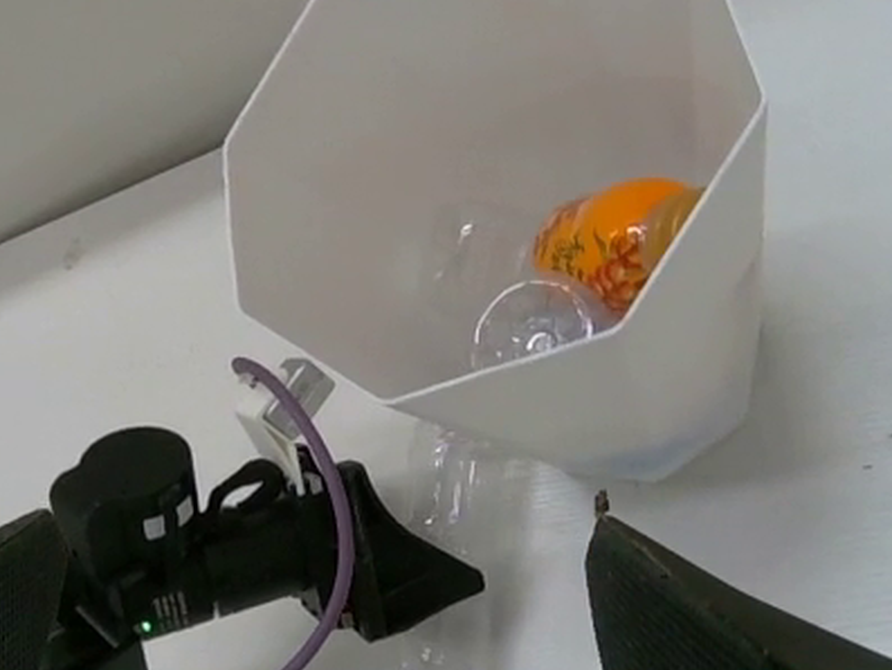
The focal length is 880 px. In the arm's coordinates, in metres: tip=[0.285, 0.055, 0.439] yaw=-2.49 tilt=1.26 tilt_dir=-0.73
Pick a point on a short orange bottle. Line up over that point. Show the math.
Short orange bottle: pixel (621, 237)
Spot straight below the gripper: (726, 665)
Error right in the picture: about 0.007 m (measured parallel to the ground, though from here the point appears left of the landing spot)
Error up in the picture: about 0.171 m
Picture right, in the arm's axes = (cos(yaw), sin(yaw)) = (cos(-2.49), sin(-2.49)) = (-0.795, -0.606)
Picture up, in the arm's axes = (-sin(yaw), cos(yaw)) = (0.606, -0.795)
Move = error right * picture right + error up * picture up = 0.007 * (-0.795, -0.606) + 0.171 * (0.606, -0.795) = (0.098, -0.140) m
Goal = tip + move = (0.285, 0.055) + (0.098, -0.140) = (0.383, -0.085) m
Distance to move = sqrt(0.098^2 + (-0.140)^2) = 0.171 m
Lined up before moving (within 0.02 m)? 0.171 >= 0.02, so no
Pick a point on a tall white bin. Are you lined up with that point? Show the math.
Tall white bin: pixel (315, 212)
Spot straight below the gripper: (726, 665)
Error right in the picture: about -0.125 m
Error up in the picture: about 0.200 m
Picture right, in the arm's axes = (cos(yaw), sin(yaw)) = (cos(-2.49), sin(-2.49)) = (-0.795, -0.606)
Picture up, in the arm's axes = (-sin(yaw), cos(yaw)) = (0.606, -0.795)
Move = error right * picture right + error up * picture up = -0.125 * (-0.795, -0.606) + 0.200 * (0.606, -0.795) = (0.221, -0.083) m
Goal = tip + move = (0.285, 0.055) + (0.221, -0.083) = (0.506, -0.028) m
Distance to move = sqrt(0.221^2 + (-0.083)^2) = 0.236 m
Lined up (within 0.02 m)? 0.236 >= 0.02, so no
